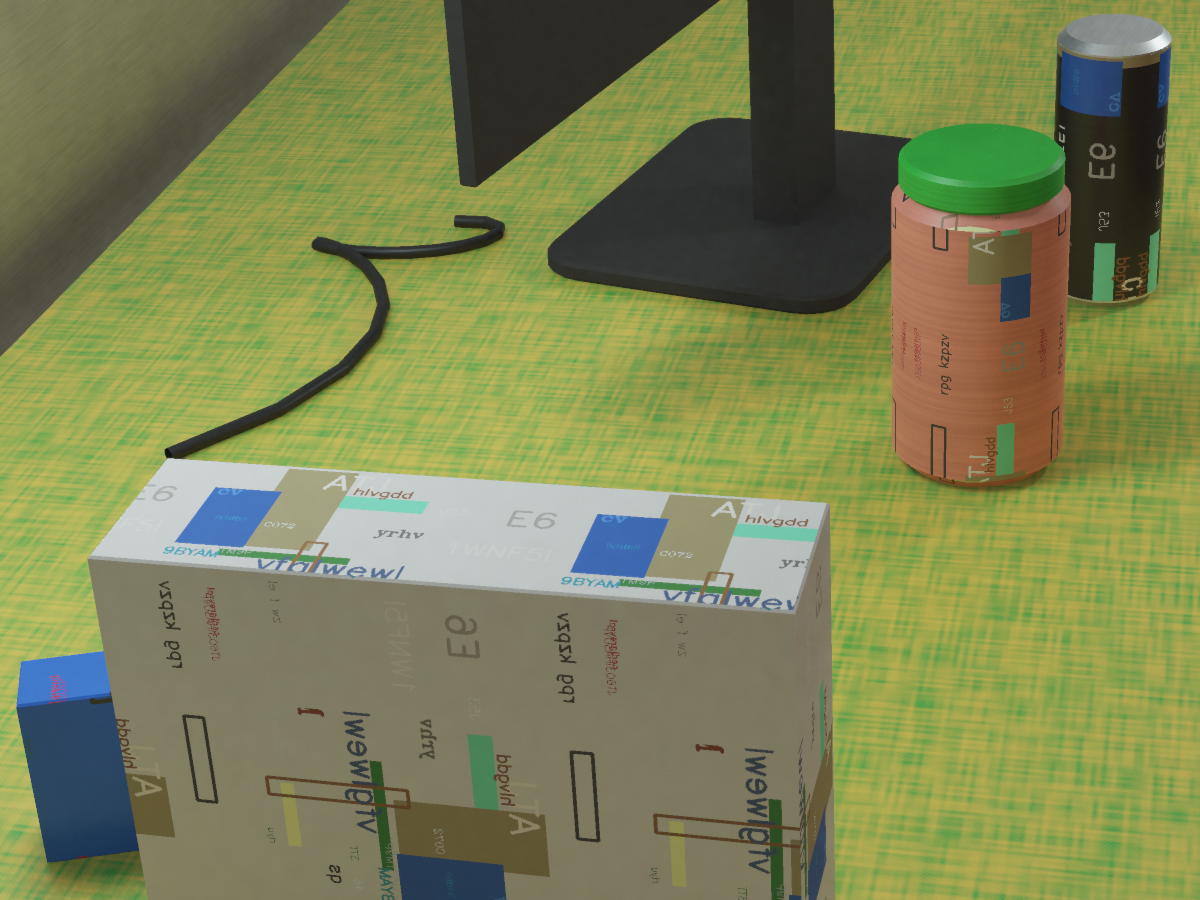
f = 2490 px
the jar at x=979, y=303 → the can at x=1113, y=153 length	19.5 cm
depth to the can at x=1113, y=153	117.8 cm
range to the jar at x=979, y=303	102.3 cm
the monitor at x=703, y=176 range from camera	137.1 cm
